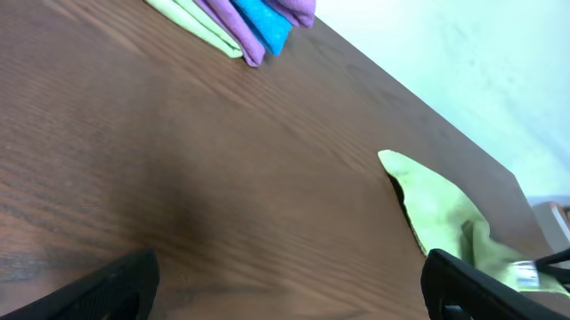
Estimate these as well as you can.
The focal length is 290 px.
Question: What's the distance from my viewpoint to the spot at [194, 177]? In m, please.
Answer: 0.251 metres.

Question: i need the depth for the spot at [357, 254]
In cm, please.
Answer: 32.8 centimetres.

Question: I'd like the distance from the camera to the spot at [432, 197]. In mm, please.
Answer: 466 millimetres.

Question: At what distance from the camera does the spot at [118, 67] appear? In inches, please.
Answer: 10.0 inches.

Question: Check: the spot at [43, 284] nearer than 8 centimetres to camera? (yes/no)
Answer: No.

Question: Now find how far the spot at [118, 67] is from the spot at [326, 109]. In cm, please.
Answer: 27.4 centimetres.

